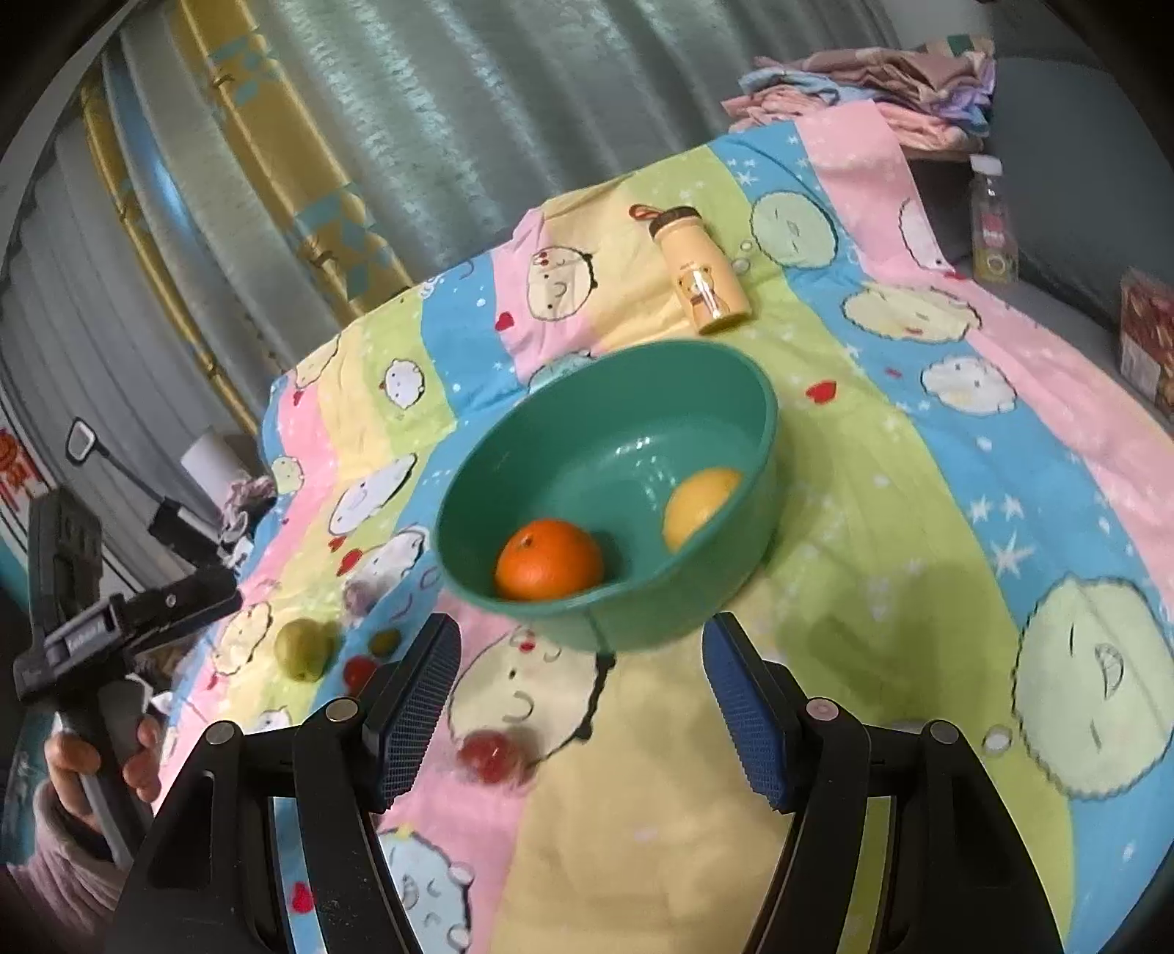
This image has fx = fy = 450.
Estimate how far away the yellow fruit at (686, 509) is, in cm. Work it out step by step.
Physical size ≈ 4.6 cm
Endpoints: (662, 533), (728, 468)
Apparent size = √((728 - 662)² + (533 - 468)²) = 93 px
Depth = focal length × physical size / apparent size = 450 × 4.6 / 93 = 22.3 cm
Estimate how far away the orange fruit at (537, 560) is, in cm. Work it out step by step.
Physical size ≈ 6.0 cm
Endpoints: (496, 565), (600, 553)
Apparent size = √((600 - 496)² + (565 - 553)²) = 105 px
Depth = focal length × physical size / apparent size = 450 × 6.0 / 105 = 25.7 cm
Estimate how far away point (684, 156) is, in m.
0.449
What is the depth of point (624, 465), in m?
0.331
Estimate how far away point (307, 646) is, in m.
0.329
